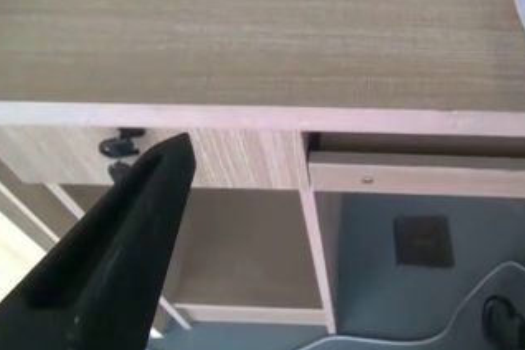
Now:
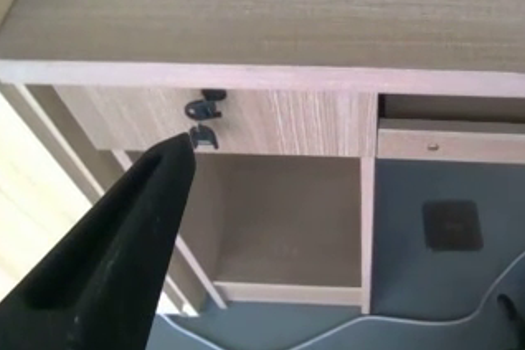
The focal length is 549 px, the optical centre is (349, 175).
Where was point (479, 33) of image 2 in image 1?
[402, 68]
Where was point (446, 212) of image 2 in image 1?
[416, 228]
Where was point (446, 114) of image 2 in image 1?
[380, 146]
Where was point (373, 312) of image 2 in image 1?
[340, 332]
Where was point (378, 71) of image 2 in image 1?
[294, 110]
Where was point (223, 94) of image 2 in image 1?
[141, 132]
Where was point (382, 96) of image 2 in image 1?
[306, 132]
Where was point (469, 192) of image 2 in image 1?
[441, 207]
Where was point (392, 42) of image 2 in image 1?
[310, 77]
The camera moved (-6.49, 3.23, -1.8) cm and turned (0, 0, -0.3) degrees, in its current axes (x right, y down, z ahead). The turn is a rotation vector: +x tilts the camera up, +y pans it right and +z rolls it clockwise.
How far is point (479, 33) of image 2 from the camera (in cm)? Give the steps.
Match in image 1: (402, 68)
Lens distortion: small
Without the rotation = (402, 68) rotated by (0, 0, 0.3) degrees = (403, 68)
Parallax in x = 403 - 479 = -76 px
Pixels from centre = 403 - 349 = 54 px
Depth = (focal length * move right - pixels from centre * move ahead) / parallax = (549 * (-6.49) - 54 * (-1.8)) / (-76) = (-3563.01 - (-97.2)) / (-76) = -3465.81 / (-76) = 45.6 cm
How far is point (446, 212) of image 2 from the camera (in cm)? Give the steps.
Match in image 1: (416, 228)
Lens distortion: small
Without the rotation = (416, 228) rotated by (0, 0, 0.3) degrees = (416, 228)
Parallax in x = 416 - 446 = -30 px
Pixels from centre = 416 - 349 = 67 px
Depth = (focal length * move right - pixels from centre * move ahead) / parallax = (549 * (-6.49) - 67 * (-1.8)) / (-30) = (-3563.01 - (-120.6)) / (-30) = -3442.41 / (-30) = 114.7 cm
